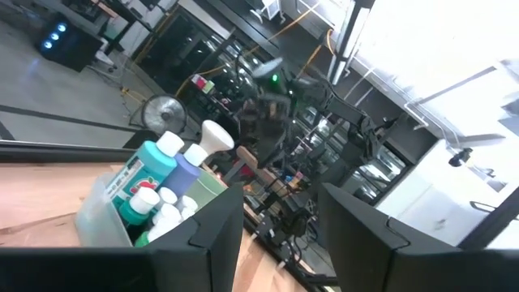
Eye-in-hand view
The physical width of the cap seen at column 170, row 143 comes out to 28 millimeters.
